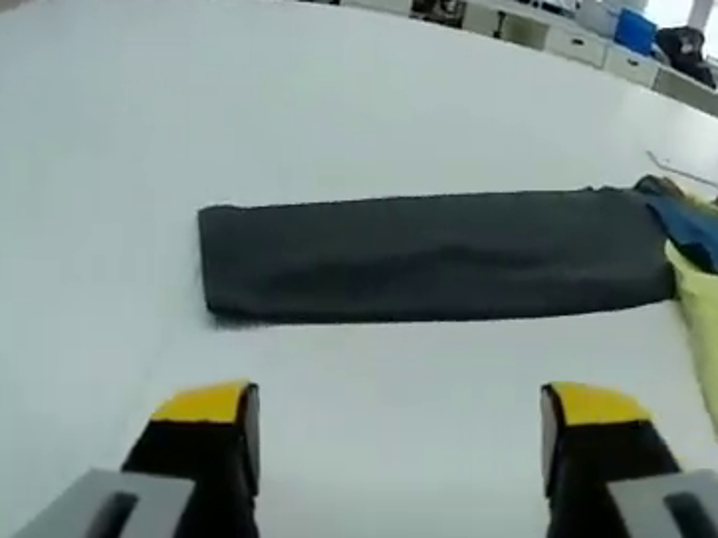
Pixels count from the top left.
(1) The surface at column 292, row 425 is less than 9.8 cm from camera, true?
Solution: no
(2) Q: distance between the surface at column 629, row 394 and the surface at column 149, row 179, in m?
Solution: 0.324
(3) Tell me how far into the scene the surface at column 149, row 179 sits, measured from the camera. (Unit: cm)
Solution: 26.1
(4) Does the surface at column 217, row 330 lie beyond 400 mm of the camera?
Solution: no
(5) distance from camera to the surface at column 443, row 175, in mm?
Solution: 317
